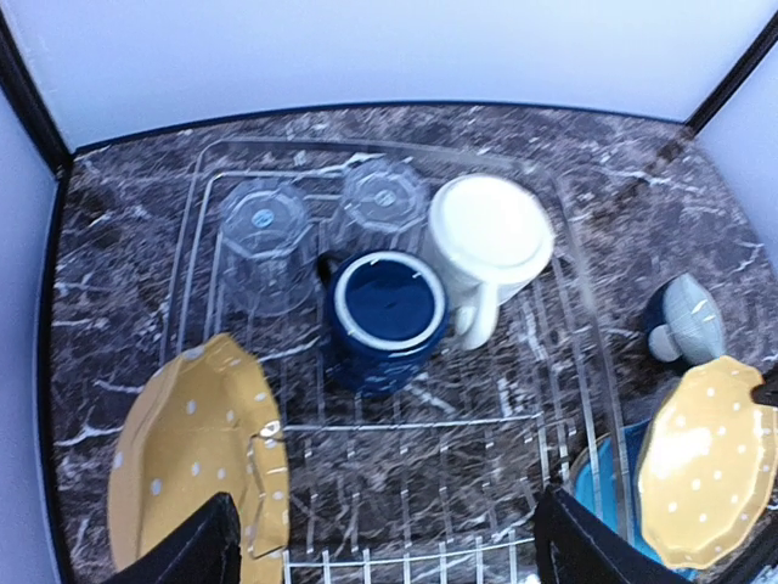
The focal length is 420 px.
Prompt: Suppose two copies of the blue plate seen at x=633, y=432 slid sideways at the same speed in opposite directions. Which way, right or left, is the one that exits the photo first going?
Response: right

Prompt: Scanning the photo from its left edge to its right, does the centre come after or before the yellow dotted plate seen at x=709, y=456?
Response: before

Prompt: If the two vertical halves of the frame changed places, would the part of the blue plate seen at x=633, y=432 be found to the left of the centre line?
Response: yes

